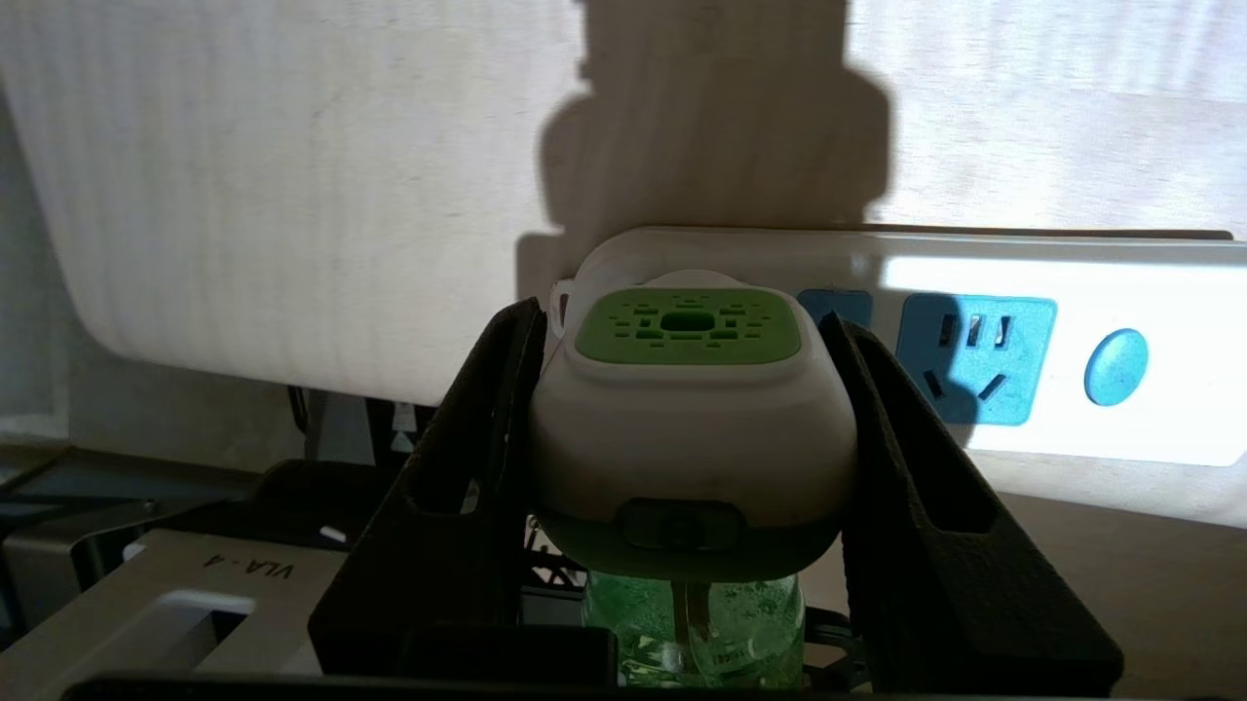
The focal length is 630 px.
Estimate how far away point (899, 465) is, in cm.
7.6
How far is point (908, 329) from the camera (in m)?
0.183
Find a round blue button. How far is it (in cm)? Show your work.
Position in the image: (1115, 366)
Edge pixels: (1094, 402), (1140, 333)
Apparent span = √((1140 - 1094)² + (402 - 333)²) = 83 px
True span ≈ 2.3 cm
Depth = focal length · true span / apparent span = 630 · 2.3 / 83 = 17.5 cm
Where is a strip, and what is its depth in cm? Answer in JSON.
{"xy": [1119, 281], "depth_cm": 17.1}
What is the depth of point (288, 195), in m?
0.210
